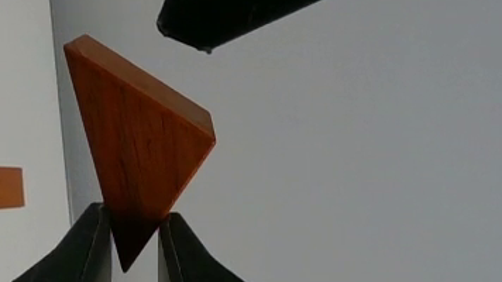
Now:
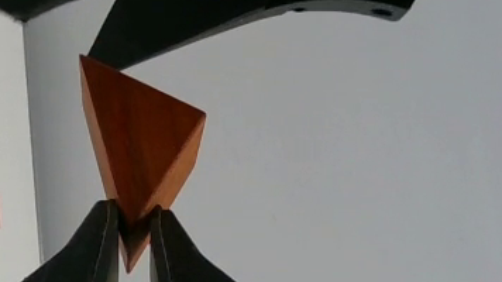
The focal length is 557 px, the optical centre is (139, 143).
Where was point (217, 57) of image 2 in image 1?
hidden
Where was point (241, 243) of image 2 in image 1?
[281, 213]
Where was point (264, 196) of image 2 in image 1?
[306, 164]
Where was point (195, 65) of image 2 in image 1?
hidden
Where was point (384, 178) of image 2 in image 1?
[439, 146]
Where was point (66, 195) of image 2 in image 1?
hidden
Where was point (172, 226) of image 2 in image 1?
on the gripper
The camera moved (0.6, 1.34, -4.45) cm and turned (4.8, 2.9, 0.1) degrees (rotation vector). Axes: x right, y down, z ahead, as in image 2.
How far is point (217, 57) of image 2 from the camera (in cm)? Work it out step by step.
Same point in image 1: hidden, so can't triangulate
Depth ≈ 77.2 cm
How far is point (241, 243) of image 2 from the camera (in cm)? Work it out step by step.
Same point in image 1: (281, 213)
Lens distortion: small
Without the rotation = (281, 213) rotated by (-4.8, -2.9, -0.1) degrees = (253, 260)
Parallax in y = 260 - 243 = 17 px
Pixels from centre = 260 - 143 = 117 px
Depth = (focal length * move down - pixels from centre * move ahead) / parallax = (557 * 1.34 - 117 * (-4.45)) / 17 = (746.38 - (-520.65)) / 17 = 1267.03 / 17 = 74.5 cm
